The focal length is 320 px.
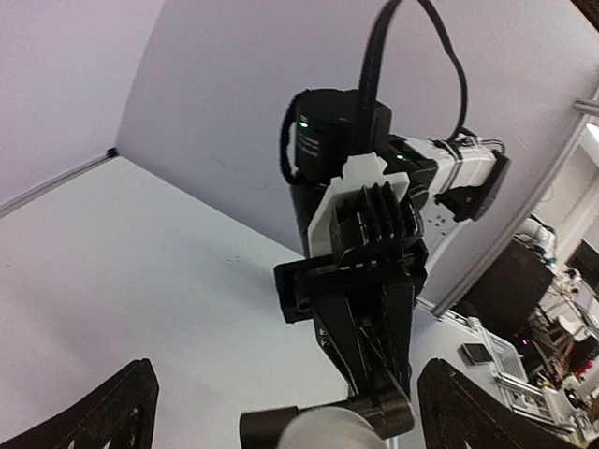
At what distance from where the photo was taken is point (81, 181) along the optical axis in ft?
1.99

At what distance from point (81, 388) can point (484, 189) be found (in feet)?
2.02

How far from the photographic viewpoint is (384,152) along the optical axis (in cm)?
24.2

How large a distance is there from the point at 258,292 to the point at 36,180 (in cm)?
53.9

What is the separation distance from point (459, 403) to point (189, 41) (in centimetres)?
80.0

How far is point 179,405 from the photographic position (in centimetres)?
35.6

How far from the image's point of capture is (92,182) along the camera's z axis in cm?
62.2

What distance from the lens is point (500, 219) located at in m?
0.71

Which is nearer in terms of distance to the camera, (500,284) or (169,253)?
(169,253)

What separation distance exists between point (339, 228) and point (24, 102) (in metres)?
0.59

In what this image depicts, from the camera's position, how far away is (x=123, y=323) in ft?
1.35

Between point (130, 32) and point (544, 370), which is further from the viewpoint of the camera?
point (544, 370)

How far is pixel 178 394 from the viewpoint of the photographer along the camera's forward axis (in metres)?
0.37

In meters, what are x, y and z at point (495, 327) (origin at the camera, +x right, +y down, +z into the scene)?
(1.097, 0.587, 1.406)

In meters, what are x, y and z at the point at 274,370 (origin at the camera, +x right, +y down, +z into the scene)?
(-0.028, 0.249, 0.481)

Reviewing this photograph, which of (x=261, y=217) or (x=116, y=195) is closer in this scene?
(x=116, y=195)

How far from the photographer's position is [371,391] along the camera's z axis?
149 millimetres
